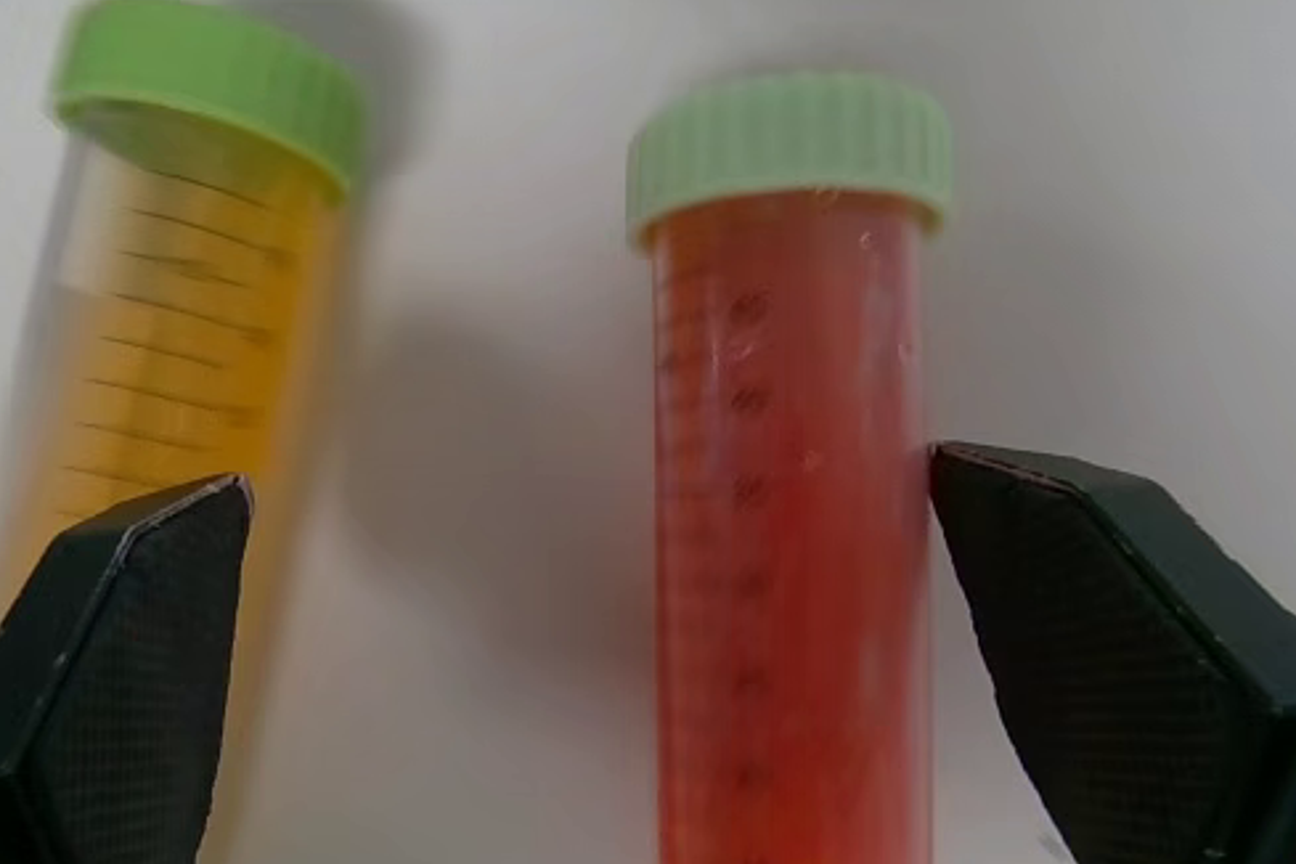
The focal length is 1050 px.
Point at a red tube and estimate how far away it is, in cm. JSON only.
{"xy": [788, 541], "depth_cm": 9.8}
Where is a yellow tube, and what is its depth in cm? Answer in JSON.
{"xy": [168, 279], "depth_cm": 11.5}
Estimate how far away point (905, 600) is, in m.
0.09
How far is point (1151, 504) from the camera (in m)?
0.08
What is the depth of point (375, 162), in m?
0.13
